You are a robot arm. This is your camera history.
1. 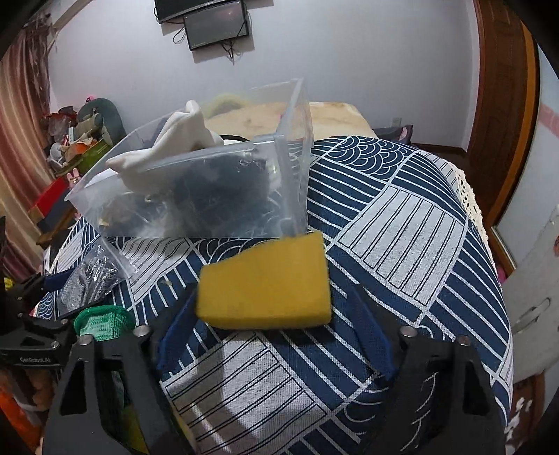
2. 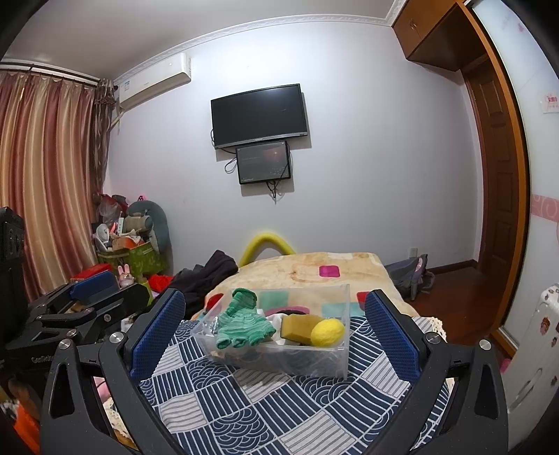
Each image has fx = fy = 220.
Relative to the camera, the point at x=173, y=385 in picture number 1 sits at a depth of 10 centimetres.
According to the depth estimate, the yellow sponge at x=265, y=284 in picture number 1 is 10 centimetres from the camera.
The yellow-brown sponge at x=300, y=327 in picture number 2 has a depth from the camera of 27 centimetres.
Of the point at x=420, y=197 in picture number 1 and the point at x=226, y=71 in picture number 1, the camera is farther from the point at x=226, y=71 in picture number 1.
